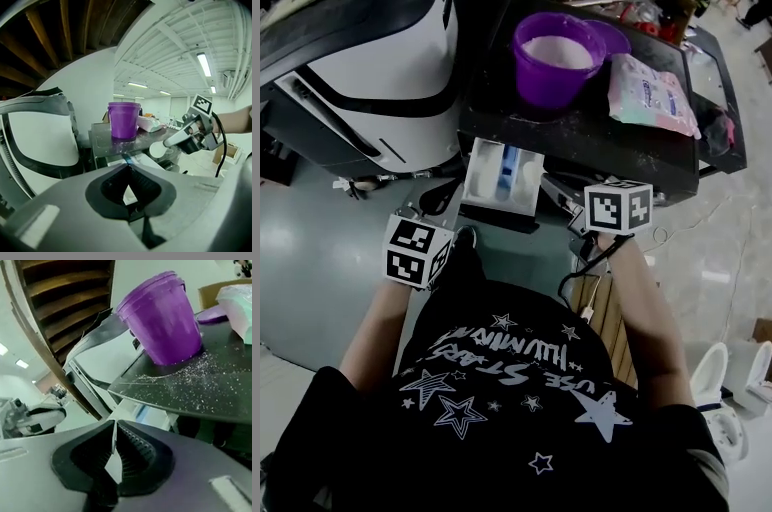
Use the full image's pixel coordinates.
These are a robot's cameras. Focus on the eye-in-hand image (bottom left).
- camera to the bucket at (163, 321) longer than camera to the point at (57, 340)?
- No
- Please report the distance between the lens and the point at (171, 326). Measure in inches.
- Roughly 6.1 in
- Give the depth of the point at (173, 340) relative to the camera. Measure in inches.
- Roughly 6.8 in
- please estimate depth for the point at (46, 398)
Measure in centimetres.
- Roughly 354.2 cm
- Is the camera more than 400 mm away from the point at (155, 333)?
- No
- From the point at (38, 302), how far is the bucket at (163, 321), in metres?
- Roughly 1.282 m
